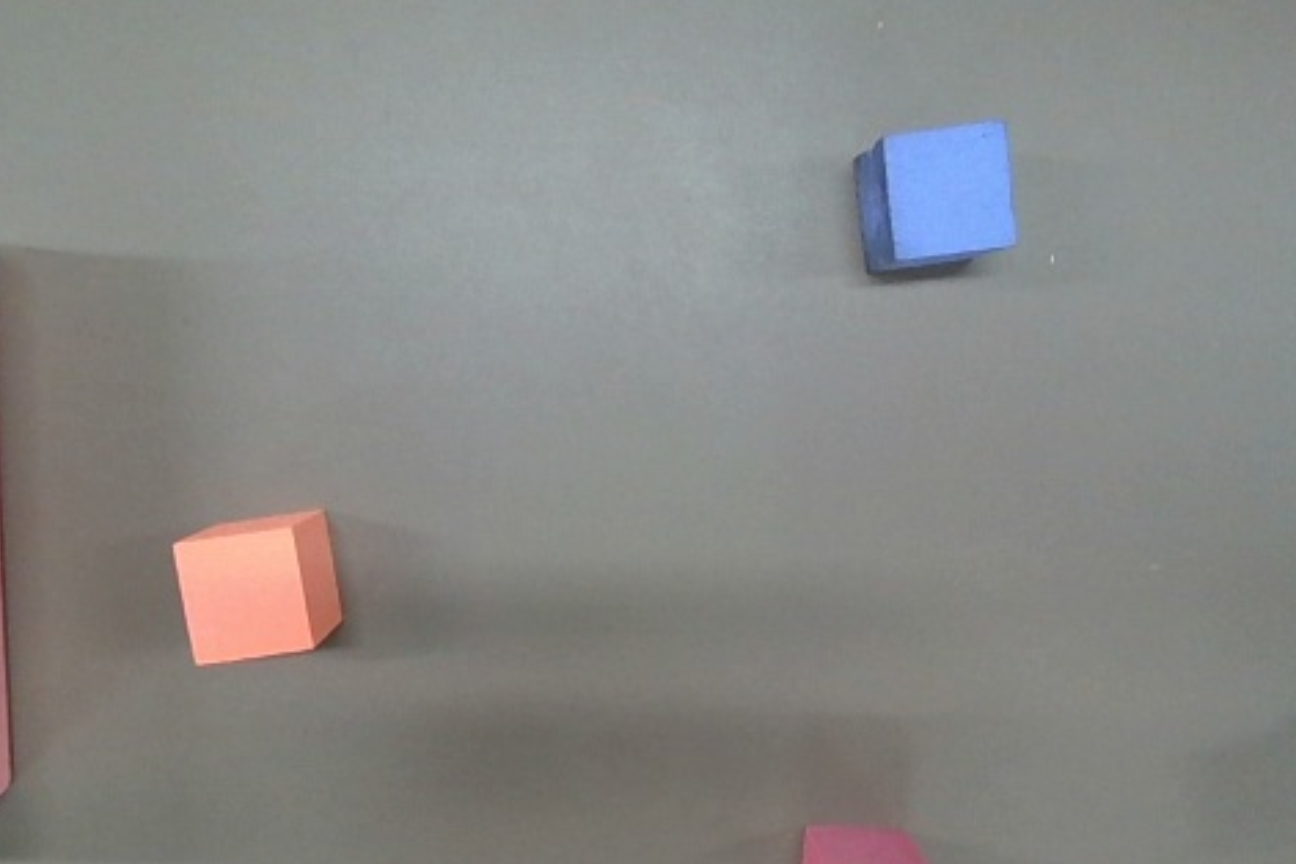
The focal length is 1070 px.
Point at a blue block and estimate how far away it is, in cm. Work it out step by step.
Position in the image: (934, 188)
Endpoints: (926, 130), (946, 263)
Apparent span = √((946 - 926)² + (263 - 130)²) = 134 px
True span ≈ 6.2 cm
Distance = focal length × true span / apparent span = 1070 × 6.2 / 134 = 49.5 cm
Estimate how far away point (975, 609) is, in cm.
58.9
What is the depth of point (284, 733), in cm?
59.2
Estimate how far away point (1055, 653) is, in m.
0.593
